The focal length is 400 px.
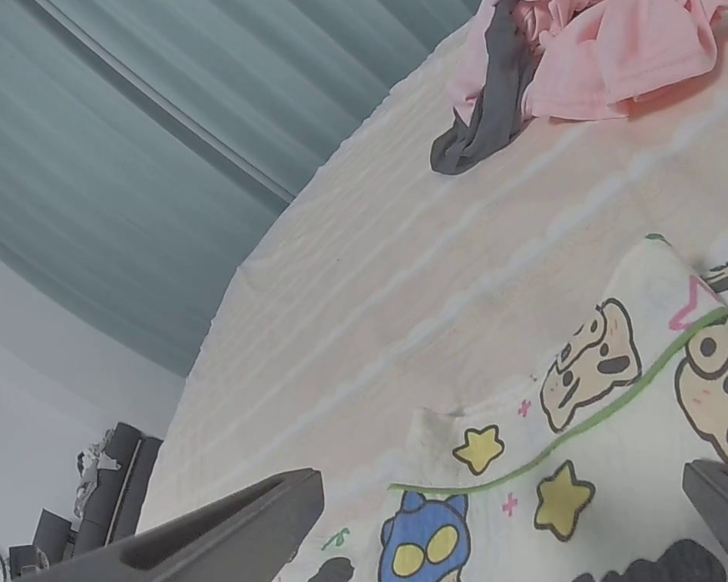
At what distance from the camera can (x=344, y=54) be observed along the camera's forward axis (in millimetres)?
1314

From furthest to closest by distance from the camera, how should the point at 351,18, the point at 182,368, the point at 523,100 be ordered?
1. the point at 182,368
2. the point at 351,18
3. the point at 523,100

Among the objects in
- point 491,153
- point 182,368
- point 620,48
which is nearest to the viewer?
point 620,48

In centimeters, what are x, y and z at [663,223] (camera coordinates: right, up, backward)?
(12.7, 2.9, -13.7)

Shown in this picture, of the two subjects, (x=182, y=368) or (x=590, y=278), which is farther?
(x=182, y=368)

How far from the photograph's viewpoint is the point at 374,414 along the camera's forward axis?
252 mm

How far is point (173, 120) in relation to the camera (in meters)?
1.539

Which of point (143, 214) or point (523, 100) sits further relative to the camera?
point (143, 214)

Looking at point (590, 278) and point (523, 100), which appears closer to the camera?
point (590, 278)

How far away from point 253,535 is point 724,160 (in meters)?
0.213

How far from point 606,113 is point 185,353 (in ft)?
8.462

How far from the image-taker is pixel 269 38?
4.293ft

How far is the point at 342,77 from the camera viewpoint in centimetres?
136.3

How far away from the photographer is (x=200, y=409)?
77.0 centimetres

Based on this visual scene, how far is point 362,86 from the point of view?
4.509 ft

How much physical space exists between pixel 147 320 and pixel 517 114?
7.946ft

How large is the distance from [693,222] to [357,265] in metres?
0.340

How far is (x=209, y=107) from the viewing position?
1495 mm

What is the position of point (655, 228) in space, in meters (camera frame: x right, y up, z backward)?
(0.125, 0.027, -0.141)

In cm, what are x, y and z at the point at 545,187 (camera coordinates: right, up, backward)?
(11.1, 6.5, -22.5)

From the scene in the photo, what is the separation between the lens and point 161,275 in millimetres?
2039

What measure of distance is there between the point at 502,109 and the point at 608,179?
14.3cm

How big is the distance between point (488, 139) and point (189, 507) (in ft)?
1.926
